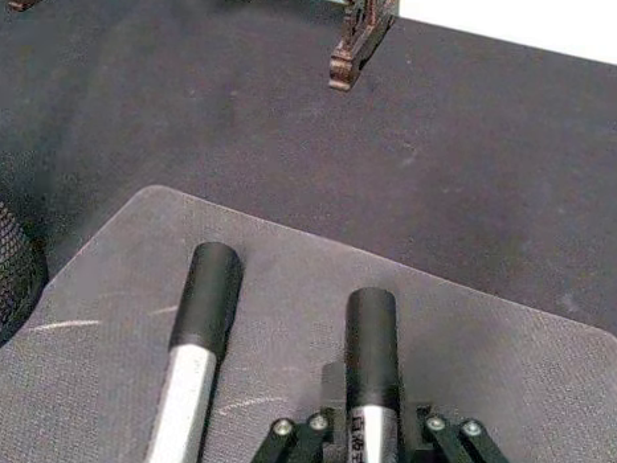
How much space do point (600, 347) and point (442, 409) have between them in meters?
0.070

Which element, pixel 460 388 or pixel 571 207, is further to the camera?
pixel 571 207

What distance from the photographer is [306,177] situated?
0.265m

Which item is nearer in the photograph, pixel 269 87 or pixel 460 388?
pixel 460 388

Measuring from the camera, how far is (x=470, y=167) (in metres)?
0.265

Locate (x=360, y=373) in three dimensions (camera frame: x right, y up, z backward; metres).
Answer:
(0.016, -0.042, -0.156)

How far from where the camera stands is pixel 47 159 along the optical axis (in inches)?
11.14

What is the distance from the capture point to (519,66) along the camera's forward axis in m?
0.323

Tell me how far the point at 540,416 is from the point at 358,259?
0.311 feet

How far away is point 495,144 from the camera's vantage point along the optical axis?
0.906 feet

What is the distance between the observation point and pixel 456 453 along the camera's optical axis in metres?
0.126

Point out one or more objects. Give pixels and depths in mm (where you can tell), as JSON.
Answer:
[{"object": "water-based marker", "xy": [372, 340]}, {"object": "grey mat", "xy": [511, 348], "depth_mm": 200}]

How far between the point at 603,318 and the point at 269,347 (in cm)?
13.7

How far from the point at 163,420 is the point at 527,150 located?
0.720ft

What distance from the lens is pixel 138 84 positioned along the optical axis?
1.065 feet

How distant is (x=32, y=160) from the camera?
0.283m

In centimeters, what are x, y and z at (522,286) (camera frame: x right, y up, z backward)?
(9.2, -2.4, -21.8)
